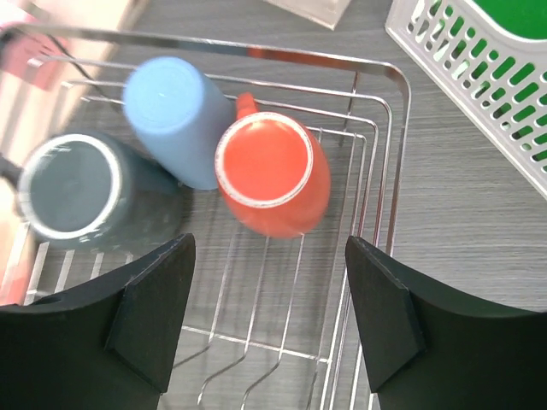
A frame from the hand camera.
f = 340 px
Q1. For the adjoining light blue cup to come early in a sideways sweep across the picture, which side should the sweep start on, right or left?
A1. Left.

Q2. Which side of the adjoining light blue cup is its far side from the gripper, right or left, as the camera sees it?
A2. Left.

